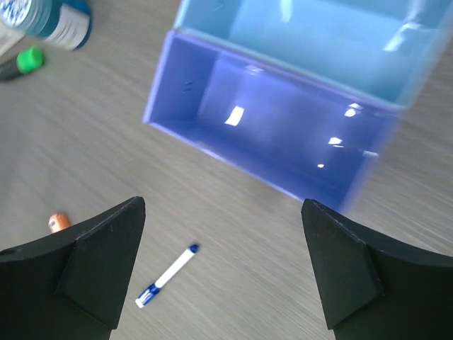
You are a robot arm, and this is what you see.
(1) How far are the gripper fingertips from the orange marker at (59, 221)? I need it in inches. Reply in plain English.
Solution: 12.8in.
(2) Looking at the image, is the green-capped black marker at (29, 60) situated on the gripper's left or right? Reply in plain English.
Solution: Left, judging by the image.
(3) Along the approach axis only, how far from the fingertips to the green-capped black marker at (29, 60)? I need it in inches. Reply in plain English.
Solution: About 10.6in along the axis.
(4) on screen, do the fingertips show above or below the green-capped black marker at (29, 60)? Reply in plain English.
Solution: In the image, the fingertips are below the green-capped black marker at (29, 60).
